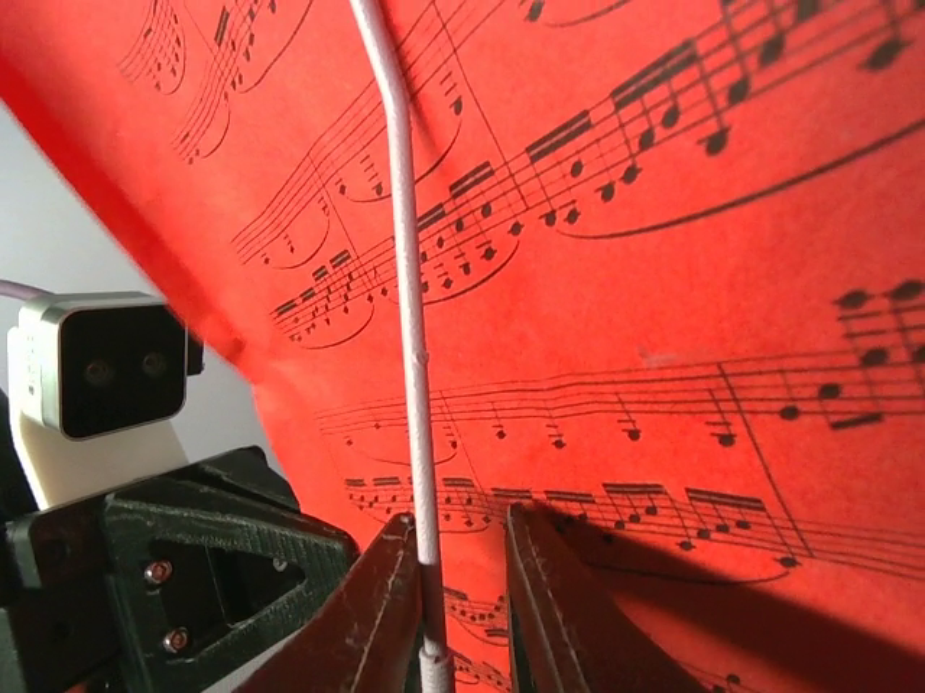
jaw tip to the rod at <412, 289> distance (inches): 1.8
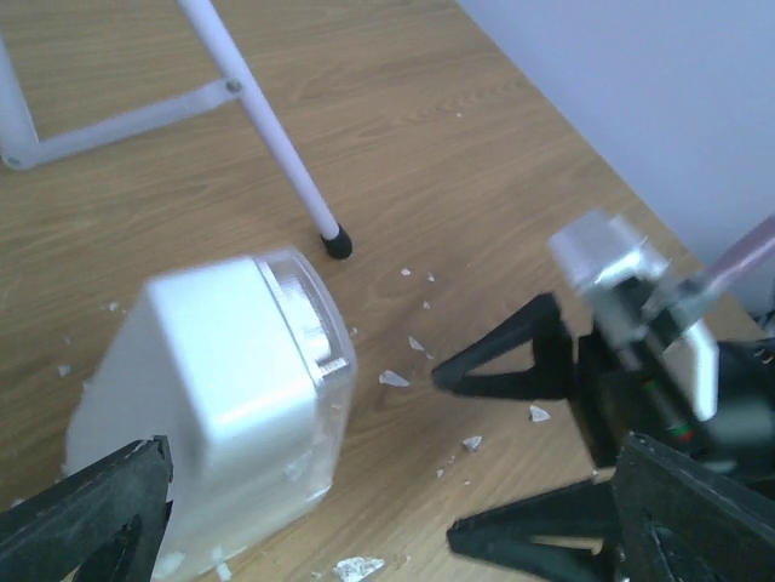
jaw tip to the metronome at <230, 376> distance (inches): 1.5
